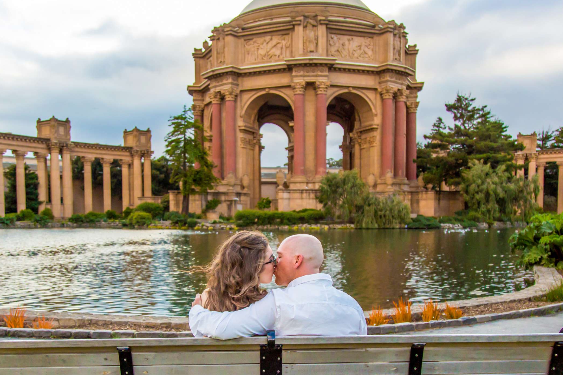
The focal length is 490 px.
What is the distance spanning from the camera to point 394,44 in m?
44.1

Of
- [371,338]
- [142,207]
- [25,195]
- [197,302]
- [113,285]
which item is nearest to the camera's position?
[371,338]

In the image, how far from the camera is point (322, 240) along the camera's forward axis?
21.3m

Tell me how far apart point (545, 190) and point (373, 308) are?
205 feet

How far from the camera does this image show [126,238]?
24163 millimetres

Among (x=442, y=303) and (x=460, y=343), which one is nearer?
(x=460, y=343)

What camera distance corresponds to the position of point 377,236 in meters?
23.9

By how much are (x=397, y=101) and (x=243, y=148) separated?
14.7 meters

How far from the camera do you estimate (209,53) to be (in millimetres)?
50296

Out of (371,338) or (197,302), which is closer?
(371,338)

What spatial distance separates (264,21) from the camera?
45.0m

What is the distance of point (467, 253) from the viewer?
15.6 meters

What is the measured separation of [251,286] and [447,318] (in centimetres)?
436

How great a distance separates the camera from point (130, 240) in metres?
22.2

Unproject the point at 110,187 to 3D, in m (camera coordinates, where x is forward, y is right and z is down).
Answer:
(57.15, -19.76, 0.05)

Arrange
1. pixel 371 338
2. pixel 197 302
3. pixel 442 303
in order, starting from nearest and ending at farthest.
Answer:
pixel 371 338, pixel 197 302, pixel 442 303

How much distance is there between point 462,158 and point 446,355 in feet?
139

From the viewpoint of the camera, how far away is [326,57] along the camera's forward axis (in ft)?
136

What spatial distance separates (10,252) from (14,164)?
180ft

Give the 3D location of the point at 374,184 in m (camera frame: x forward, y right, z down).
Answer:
(43.45, 8.21, -0.25)

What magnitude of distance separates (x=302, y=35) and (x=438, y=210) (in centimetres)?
1919

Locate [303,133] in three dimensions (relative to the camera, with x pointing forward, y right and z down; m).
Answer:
(41.74, 1.85, -4.54)

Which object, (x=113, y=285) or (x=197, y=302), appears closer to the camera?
(x=197, y=302)
